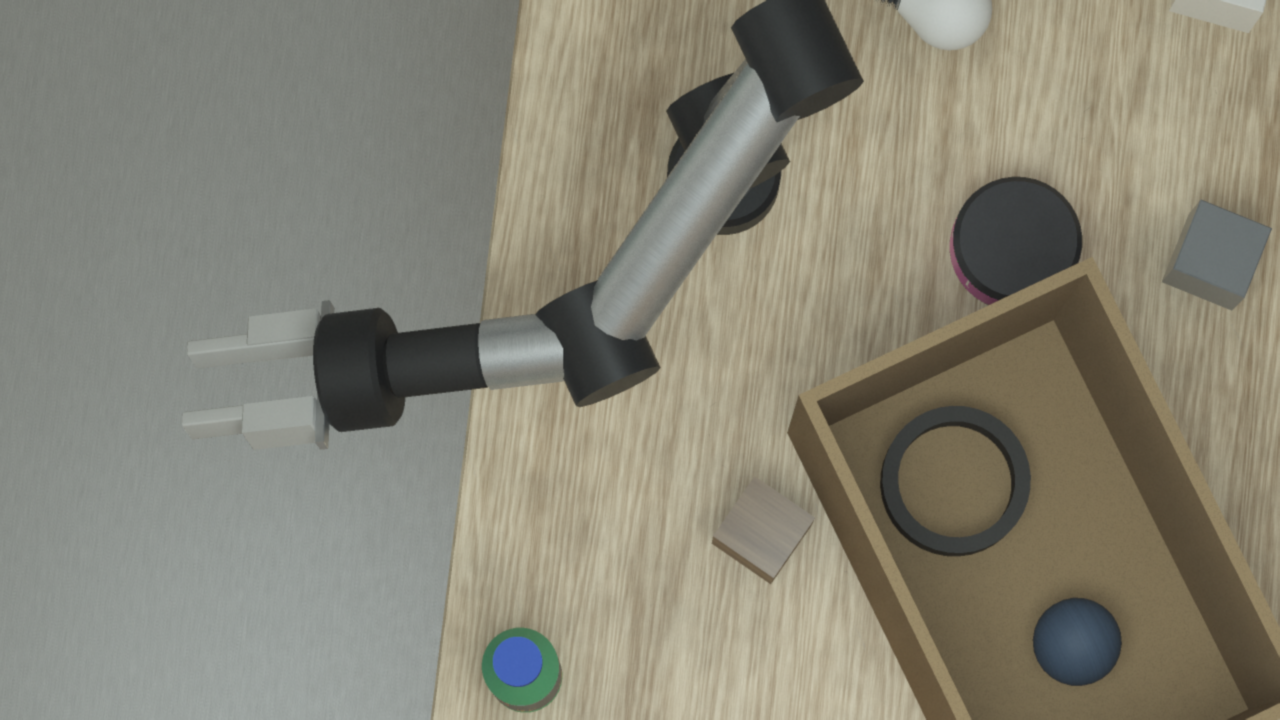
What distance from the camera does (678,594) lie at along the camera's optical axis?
2.17m

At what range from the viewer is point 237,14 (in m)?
2.97

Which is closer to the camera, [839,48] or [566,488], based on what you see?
[839,48]

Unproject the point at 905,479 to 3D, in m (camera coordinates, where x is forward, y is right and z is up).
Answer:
(2.173, 0.174, -0.079)

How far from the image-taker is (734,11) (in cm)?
222.6

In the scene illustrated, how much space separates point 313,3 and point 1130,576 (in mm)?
1116

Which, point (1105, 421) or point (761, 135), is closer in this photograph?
point (761, 135)

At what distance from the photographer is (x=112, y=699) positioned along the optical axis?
2.87 m

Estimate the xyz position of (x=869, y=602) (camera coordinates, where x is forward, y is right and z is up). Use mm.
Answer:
(2162, 150, -159)

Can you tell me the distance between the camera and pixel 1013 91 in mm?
2217

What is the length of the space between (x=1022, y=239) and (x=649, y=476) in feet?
0.95

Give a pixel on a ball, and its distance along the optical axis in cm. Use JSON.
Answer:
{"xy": [1077, 641], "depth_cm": 210.0}

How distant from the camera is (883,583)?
2.03m

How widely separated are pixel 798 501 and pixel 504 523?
194 millimetres

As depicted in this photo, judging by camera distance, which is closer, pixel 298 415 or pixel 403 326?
pixel 298 415

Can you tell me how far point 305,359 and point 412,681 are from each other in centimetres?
30.0

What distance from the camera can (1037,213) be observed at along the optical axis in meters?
2.17

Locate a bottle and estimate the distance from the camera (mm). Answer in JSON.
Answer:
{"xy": [522, 670], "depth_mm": 2017}

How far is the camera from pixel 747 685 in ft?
7.07
